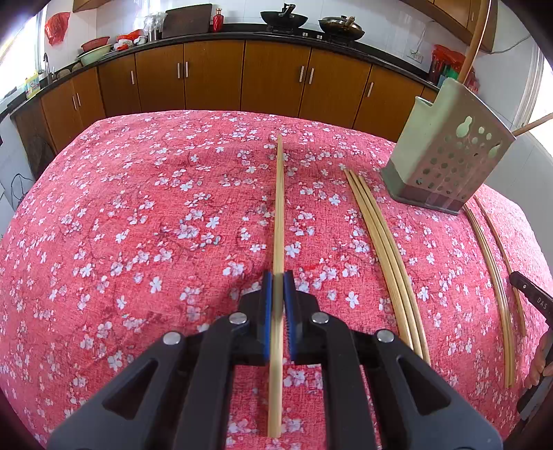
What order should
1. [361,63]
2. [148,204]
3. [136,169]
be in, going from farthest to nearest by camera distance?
1. [361,63]
2. [136,169]
3. [148,204]

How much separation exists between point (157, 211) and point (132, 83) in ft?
5.13

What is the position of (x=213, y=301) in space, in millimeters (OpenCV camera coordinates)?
(-36, 44, 114)

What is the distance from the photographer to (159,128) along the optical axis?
230mm

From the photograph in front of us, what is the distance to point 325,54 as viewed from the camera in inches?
35.54

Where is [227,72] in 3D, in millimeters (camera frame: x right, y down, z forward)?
(-288, -919, 1011)

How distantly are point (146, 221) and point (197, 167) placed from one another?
0.07 metres

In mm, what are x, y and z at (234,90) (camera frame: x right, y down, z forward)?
(-252, -838, 1110)

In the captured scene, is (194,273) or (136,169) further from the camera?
(136,169)

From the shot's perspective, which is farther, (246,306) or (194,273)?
(194,273)

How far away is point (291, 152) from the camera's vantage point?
0.723ft

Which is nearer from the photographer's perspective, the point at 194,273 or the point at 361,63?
the point at 194,273

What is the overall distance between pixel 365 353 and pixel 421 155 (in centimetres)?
18.1

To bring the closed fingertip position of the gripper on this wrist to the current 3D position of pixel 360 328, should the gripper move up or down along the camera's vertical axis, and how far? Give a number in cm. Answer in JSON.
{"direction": "down", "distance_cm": 3.0}

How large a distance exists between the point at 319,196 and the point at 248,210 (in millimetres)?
65

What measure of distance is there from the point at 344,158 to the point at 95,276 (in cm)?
26.6

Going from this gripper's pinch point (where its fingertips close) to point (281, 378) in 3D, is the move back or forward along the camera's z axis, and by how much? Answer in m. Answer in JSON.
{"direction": "back", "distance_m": 0.040}

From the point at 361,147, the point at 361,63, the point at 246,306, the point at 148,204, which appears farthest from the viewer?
the point at 361,63

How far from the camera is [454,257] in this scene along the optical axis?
0.522 feet

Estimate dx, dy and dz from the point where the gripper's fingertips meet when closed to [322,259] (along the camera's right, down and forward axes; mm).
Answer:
(33, -12, 13)

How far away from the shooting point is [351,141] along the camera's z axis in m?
0.26

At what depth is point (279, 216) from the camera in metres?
0.16

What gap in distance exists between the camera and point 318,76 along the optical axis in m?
1.02

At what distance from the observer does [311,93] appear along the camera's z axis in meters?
1.11

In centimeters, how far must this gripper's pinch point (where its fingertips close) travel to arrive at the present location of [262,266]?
1.3

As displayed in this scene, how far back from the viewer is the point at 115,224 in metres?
0.13

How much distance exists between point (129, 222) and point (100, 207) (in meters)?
0.04
